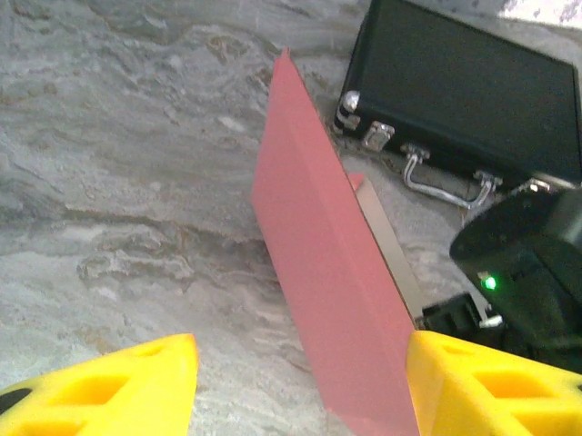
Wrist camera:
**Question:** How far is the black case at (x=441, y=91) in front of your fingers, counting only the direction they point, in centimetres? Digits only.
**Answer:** 36.9

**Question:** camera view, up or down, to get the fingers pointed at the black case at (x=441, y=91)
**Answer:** up

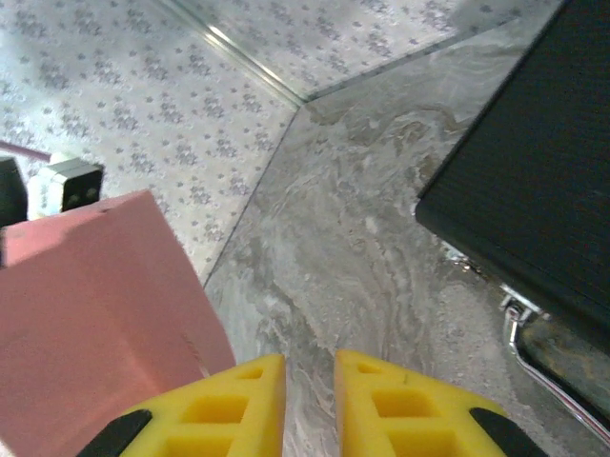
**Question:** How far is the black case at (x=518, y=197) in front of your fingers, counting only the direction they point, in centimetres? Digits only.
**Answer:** 12.9

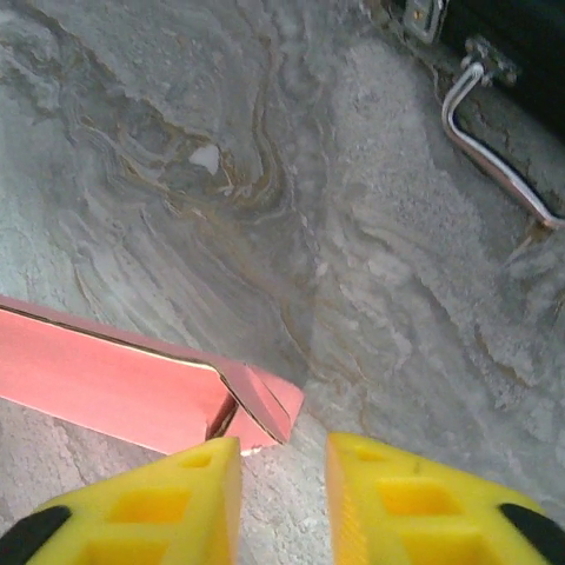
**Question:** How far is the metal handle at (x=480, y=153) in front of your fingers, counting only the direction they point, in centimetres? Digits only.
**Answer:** 19.0

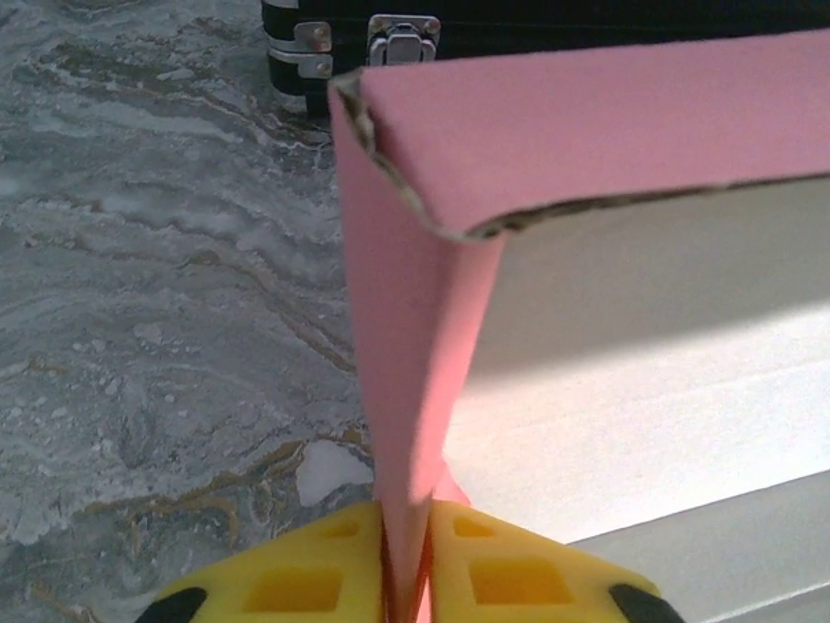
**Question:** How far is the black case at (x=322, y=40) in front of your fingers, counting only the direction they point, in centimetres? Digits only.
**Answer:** 15.8

